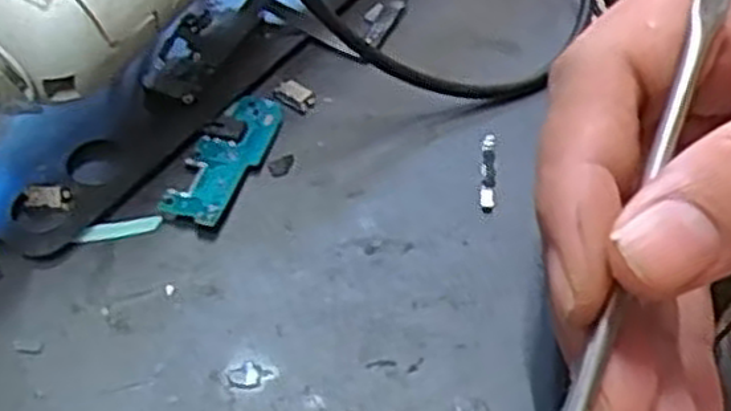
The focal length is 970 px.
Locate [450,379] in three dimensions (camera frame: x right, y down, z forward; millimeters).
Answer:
(18, 38, 208)

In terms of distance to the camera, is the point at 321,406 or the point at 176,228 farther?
the point at 176,228

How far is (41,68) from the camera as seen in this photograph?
0.657 feet

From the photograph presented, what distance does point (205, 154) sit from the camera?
9.49 inches

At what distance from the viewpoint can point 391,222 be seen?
234 millimetres

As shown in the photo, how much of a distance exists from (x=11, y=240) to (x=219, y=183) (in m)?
0.051

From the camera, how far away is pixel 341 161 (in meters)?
0.246

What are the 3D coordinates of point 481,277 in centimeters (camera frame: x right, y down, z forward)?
(2.7, 1.7, 22.6)

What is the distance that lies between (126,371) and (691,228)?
0.391ft

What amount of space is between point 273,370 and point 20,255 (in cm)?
6.8

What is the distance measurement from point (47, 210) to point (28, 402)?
5.1cm

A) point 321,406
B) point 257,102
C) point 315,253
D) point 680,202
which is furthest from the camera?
point 257,102

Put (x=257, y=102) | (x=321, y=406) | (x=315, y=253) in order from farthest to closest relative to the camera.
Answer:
1. (x=257, y=102)
2. (x=315, y=253)
3. (x=321, y=406)

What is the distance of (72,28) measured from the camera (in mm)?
199

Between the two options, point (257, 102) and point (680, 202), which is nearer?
point (680, 202)

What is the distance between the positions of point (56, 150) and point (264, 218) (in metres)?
0.056

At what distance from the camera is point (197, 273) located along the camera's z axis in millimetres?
224

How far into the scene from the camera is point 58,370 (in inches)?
8.11

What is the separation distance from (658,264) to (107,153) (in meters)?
0.140

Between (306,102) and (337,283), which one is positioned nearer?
(337,283)

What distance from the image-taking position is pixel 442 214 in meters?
0.236

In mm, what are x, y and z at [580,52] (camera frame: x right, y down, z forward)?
(42, -30, 192)

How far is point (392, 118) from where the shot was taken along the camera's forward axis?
256 mm
